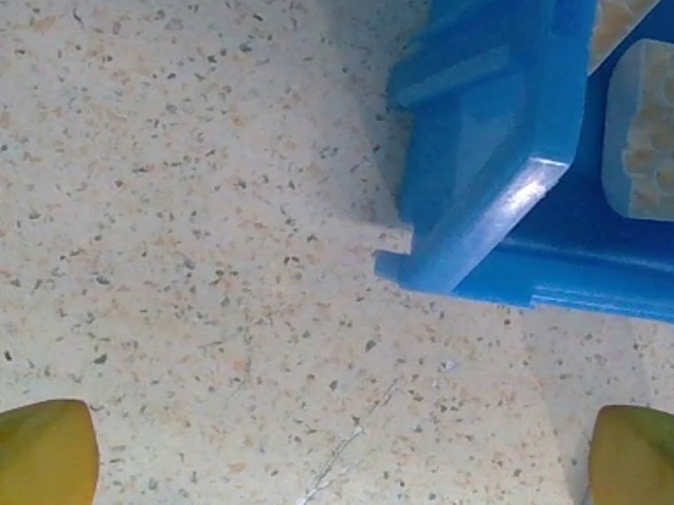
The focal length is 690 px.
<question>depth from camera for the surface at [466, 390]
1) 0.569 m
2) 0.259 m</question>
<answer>2)</answer>
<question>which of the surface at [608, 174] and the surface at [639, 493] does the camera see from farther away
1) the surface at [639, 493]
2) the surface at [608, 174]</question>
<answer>2)</answer>
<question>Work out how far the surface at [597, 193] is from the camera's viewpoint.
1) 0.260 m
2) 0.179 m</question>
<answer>1)</answer>
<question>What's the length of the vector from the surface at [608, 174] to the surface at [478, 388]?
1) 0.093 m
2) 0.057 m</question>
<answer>1)</answer>
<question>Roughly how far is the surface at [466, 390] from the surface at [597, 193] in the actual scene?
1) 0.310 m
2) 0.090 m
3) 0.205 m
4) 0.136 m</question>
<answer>2)</answer>
